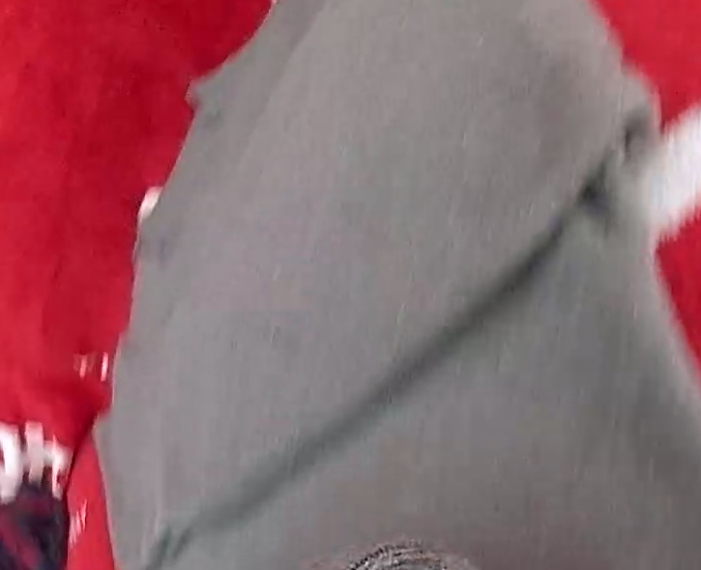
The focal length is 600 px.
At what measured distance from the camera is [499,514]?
0.451ft

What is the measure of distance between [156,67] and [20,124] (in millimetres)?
91

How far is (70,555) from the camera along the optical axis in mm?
705

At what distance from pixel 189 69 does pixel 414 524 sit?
284 mm

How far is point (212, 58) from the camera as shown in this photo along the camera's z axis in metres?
0.33

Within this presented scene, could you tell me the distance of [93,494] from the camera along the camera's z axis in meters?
0.58

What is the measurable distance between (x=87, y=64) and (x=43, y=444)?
55.9 cm

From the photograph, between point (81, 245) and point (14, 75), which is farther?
point (81, 245)

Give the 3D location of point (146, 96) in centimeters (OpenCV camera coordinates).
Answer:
(-12.0, -12.1, 33.9)

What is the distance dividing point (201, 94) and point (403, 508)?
25.9cm

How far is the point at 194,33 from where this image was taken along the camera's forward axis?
12.21 inches

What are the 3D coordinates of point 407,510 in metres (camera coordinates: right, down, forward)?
(0.017, 0.066, 0.166)

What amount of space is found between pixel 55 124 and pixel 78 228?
10.5cm

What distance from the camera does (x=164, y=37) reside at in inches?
12.09

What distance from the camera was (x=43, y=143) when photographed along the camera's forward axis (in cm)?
34.0

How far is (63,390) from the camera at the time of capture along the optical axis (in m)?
0.60

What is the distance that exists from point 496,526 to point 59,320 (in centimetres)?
47.8

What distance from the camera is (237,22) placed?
310mm

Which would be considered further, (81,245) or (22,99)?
(81,245)

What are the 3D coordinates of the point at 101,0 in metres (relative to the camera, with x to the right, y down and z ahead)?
(-0.126, -0.160, 0.274)
